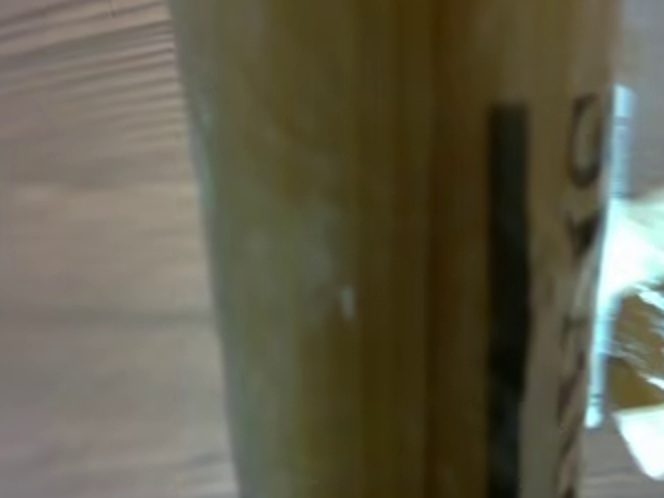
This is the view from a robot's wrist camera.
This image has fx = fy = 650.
How far away from the viewer does the spot at (639,431) sit? Answer: 34.0 cm.
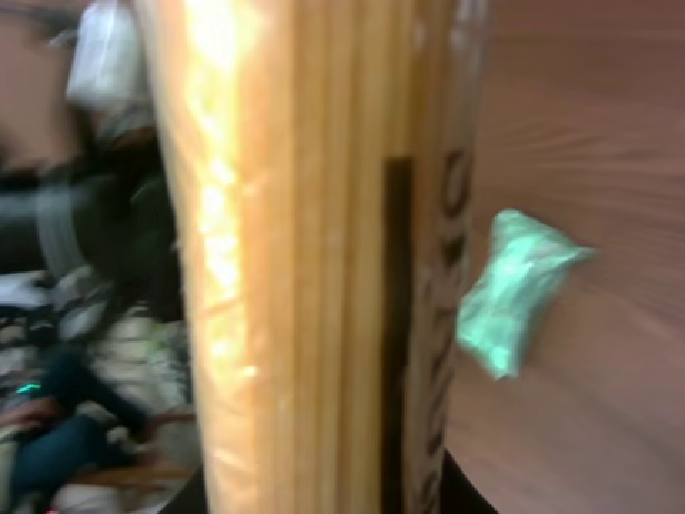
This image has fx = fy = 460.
How far away from the viewer does the spot at (177,301) sit? Answer: 19.9 cm.
